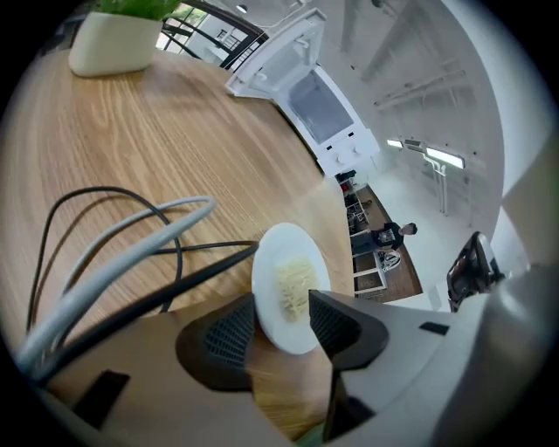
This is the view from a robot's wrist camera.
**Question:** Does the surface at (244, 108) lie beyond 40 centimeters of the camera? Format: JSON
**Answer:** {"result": false}

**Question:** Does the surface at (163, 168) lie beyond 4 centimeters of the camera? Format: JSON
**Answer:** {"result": true}

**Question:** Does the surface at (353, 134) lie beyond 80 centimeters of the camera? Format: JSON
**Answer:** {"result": false}

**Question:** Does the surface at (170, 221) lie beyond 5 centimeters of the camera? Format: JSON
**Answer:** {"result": true}

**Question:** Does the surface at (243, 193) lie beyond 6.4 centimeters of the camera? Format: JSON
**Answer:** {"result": true}

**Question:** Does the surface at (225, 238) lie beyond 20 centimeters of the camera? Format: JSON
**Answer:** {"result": false}

